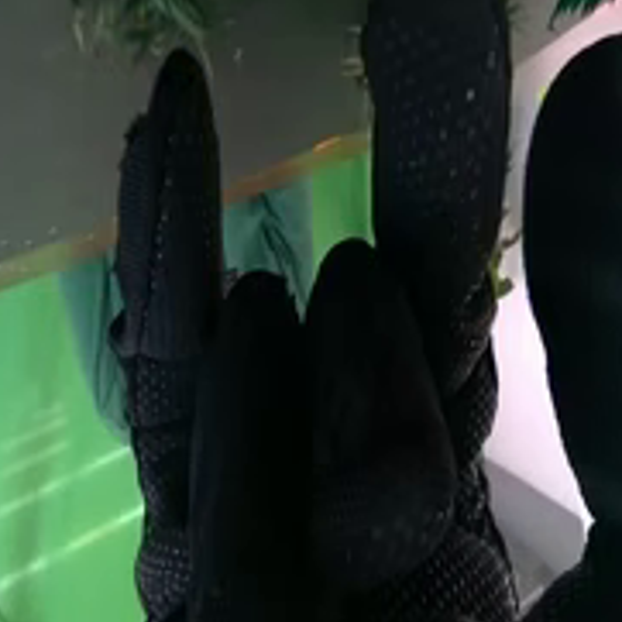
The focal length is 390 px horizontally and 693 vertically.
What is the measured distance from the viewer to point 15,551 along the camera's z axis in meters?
1.079

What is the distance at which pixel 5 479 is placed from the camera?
3.519ft

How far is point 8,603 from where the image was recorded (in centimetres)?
107.3

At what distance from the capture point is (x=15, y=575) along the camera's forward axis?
3.539 ft

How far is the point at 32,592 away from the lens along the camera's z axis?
1093mm

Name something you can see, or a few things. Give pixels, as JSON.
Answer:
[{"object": "green tuft", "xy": [152, 8]}]
